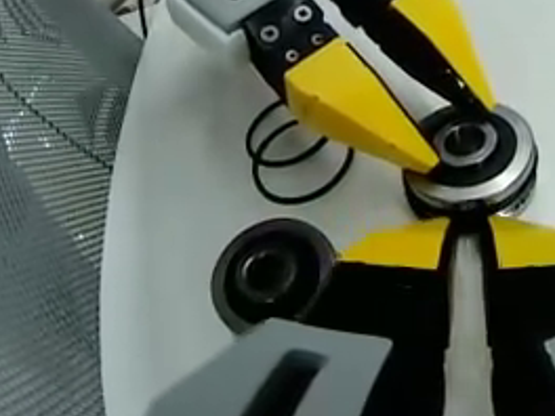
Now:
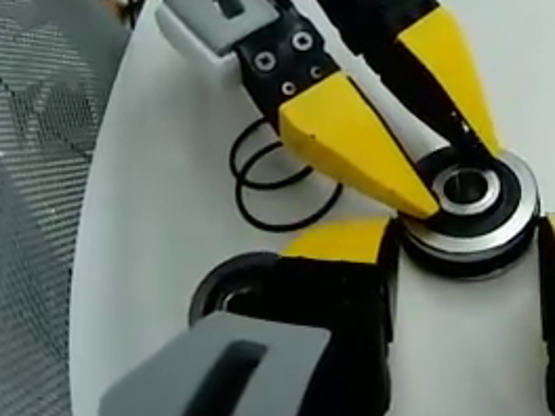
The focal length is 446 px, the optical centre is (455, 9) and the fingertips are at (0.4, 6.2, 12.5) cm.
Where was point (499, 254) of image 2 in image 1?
[496, 201]
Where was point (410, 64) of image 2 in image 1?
[404, 27]
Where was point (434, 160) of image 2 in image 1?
[434, 119]
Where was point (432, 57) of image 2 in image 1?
[424, 20]
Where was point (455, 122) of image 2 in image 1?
[450, 80]
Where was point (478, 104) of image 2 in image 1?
[471, 61]
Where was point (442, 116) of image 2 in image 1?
[437, 74]
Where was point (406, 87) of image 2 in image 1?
[402, 49]
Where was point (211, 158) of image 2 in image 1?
[227, 141]
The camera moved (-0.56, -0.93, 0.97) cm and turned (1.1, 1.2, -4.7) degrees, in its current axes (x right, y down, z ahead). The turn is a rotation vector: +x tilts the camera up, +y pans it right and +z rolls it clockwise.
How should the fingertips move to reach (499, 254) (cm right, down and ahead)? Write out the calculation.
In image 1: (496, 201)
Lens distortion: too large to triangulate
Depth by eye ≈ 11.0 cm
Right of the camera ≈ 1.2 cm
Down from the camera ≈ 6.8 cm
Offset = (right, down, depth) − fingertips = (1.2, 6.8, 11.0) − (0.4, 6.2, 12.5) = (0.8, 0.6, -1.5) cm
Is that point where the fingertips would close? yes
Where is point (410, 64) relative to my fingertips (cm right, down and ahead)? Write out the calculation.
In image 1: (404, 27)
Lens distortion: small
Without the rotation = (404, 27) rotated by (-1.1, -1.2, 4.7) degrees = (393, 31)
Shift in y = 31 − 64 = -33 px
Pixels from centre = 31 − 9 = 22 px
Depth = (focal length × move down − pixels from centre × move ahead) ÷ shift = (446 × (-0.93) − 22 × 0.97) ÷ (-33) = (-414.78 − 21.34) ÷ (-33) = -436.12 ÷ (-33) = 13.2 cm
Right of the camera = (x − centre x) × depth ÷ focal length = (410 − 455) × 13.2 ÷ 446 = -1.3 cm
Down from the camera = (y − centre y) × depth ÷ focal length = (64 − 9) × 13.2 ÷ 446 = 1.6 cm
Offset = (right, down, depth) − fingertips = (-1.3, 1.6, 13.2) − (0.4, 6.2, 12.5) = (-1.7, -4.6, 0.7) cm
Is that point where the fingertips would close? no
